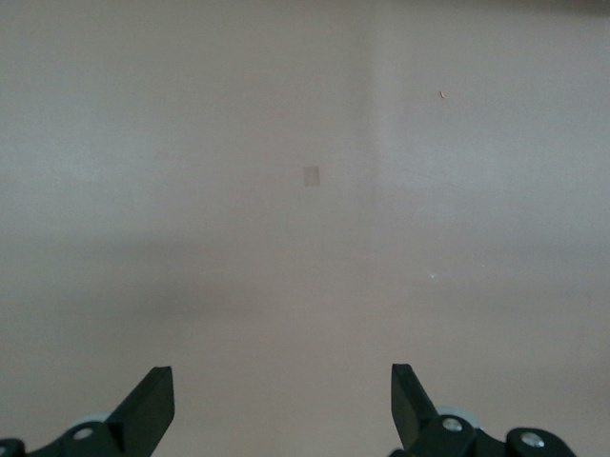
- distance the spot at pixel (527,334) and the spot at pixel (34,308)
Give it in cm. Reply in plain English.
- Just about 78.6 cm.
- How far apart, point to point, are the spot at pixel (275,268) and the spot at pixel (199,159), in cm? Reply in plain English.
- My estimate is 20.2 cm.
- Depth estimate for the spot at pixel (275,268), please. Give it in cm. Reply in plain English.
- 57.5 cm from the camera.
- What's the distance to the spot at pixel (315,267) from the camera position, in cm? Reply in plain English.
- The spot at pixel (315,267) sits about 57.6 cm away.
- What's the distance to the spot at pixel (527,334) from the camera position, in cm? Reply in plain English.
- Roughly 59.8 cm from the viewpoint.
